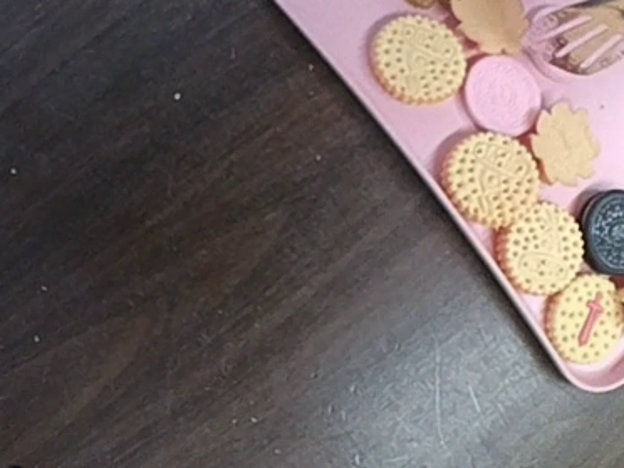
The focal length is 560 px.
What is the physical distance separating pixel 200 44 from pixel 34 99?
9.1 centimetres

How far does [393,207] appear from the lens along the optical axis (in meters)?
0.276

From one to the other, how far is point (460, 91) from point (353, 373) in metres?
0.151

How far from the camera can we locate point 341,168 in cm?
27.4

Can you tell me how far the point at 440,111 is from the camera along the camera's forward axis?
276mm

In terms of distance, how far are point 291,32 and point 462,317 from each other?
0.168 m

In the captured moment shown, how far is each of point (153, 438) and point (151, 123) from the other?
156 mm

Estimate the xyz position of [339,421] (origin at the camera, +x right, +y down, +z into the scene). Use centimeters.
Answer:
(1.4, 9.2, 26.8)

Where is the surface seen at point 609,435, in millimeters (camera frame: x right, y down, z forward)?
(173, 116, 283)

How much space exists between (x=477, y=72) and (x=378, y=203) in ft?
0.280

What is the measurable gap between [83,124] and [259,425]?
0.172m

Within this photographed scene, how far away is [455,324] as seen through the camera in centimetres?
27.6

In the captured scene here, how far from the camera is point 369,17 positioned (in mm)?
275

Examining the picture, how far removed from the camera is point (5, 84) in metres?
0.259

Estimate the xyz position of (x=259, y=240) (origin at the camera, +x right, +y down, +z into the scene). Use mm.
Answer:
(-25, 3, 268)

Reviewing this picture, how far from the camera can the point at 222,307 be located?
0.870 feet

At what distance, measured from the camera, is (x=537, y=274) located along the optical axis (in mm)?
268

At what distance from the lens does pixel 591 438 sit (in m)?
0.282
